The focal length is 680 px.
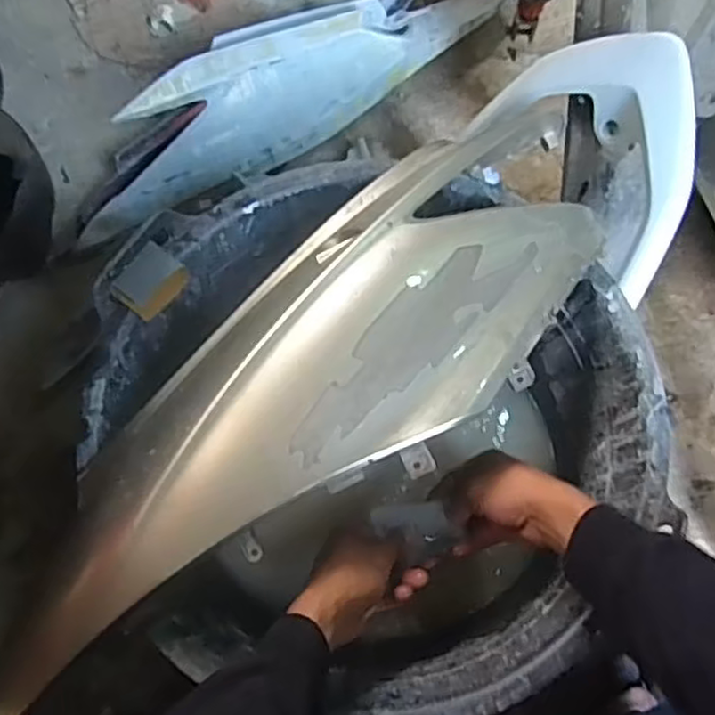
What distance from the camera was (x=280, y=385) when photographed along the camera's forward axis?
47.6 cm

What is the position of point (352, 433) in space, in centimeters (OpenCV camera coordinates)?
(-0.4, 5.4, 47.4)

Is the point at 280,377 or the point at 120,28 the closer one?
the point at 280,377

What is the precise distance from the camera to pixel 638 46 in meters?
0.638

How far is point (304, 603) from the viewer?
1.542ft

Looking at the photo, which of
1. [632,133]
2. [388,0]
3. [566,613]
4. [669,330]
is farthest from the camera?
[388,0]

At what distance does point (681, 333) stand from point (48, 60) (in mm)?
931

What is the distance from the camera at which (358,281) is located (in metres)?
0.511

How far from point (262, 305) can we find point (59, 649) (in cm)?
28.5

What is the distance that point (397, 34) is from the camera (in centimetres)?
91.7

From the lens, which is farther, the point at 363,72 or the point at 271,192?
the point at 363,72

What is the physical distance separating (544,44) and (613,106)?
41.8 cm

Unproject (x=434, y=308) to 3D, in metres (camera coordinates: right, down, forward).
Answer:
(0.058, -0.036, 0.514)

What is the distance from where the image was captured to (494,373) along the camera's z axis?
51.1 cm

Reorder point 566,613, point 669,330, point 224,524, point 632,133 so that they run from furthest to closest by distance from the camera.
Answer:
point 669,330, point 632,133, point 566,613, point 224,524

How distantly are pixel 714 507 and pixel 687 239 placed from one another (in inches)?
14.06

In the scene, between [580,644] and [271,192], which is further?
[271,192]

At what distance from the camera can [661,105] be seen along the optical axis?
25.44 inches

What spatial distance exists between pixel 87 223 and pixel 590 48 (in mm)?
601

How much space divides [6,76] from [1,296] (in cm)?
34.4

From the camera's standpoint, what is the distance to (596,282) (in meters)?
0.597

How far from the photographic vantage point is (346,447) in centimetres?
47.1

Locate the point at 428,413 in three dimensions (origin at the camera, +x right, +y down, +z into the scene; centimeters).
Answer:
(5.1, 4.1, 48.9)
